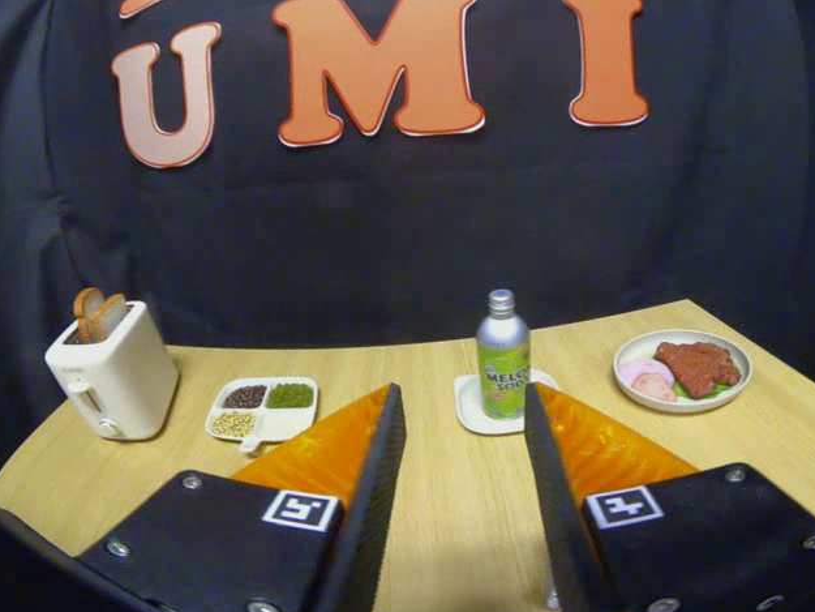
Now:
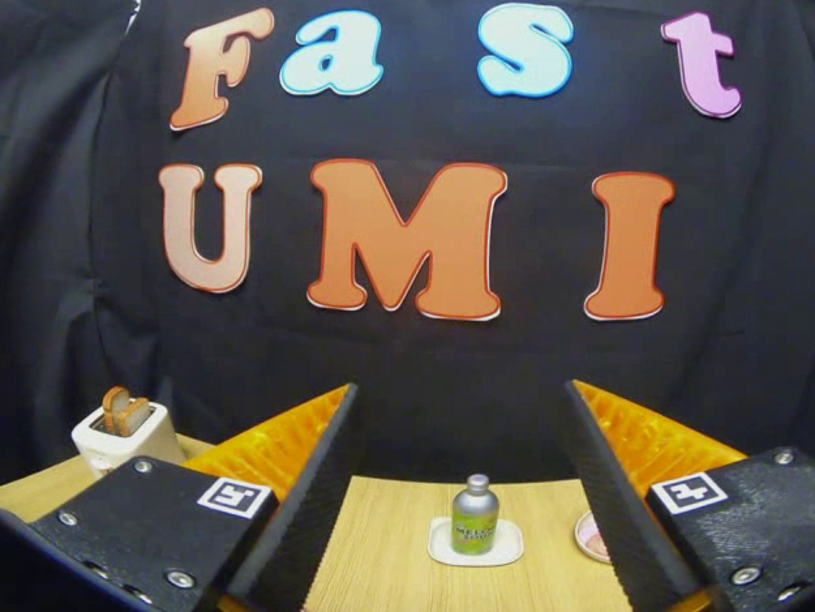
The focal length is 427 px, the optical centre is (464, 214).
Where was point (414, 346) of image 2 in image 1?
[398, 174]
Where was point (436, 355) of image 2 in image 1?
[423, 180]
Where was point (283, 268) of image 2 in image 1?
[251, 116]
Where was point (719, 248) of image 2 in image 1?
[694, 63]
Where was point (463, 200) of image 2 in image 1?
[433, 12]
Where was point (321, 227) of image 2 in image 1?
[287, 63]
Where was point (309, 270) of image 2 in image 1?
[279, 111]
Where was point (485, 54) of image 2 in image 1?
out of view
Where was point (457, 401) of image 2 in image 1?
[453, 234]
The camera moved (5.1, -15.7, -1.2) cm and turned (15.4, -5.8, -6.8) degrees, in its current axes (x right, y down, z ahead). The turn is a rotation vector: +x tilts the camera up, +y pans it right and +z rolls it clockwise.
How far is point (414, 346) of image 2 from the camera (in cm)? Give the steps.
Match in image 1: (398, 174)
Lens distortion: too large to triangulate
Depth: about 73.2 cm
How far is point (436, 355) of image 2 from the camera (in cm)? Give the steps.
Match in image 1: (423, 180)
Lens distortion: too large to triangulate
Depth: about 72.9 cm
